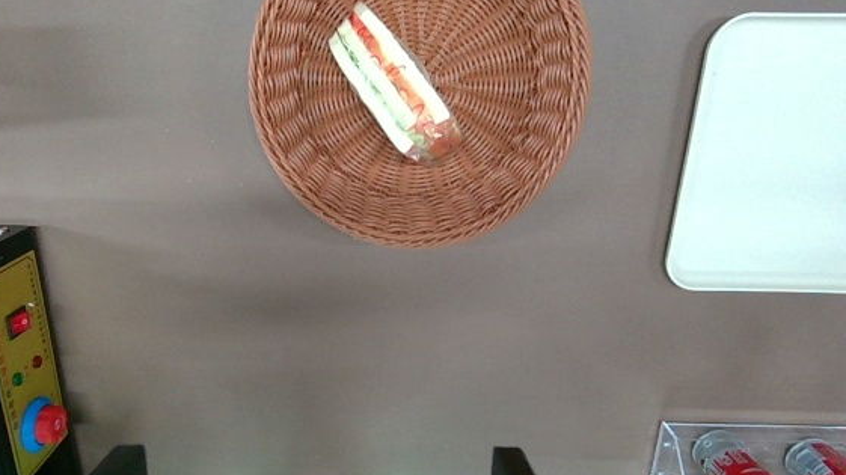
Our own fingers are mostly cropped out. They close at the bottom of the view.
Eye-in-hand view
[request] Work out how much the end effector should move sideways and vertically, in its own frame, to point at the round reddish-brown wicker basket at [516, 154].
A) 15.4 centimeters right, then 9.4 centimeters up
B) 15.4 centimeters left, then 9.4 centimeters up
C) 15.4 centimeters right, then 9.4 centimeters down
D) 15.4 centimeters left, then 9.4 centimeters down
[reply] A
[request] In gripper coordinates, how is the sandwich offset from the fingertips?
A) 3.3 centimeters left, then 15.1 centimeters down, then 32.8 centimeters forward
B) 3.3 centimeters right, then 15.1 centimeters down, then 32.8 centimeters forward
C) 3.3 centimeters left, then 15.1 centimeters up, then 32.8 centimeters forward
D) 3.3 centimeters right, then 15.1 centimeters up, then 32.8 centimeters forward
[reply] D
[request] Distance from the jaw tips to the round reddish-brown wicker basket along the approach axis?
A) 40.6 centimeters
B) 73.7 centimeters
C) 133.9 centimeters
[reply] A
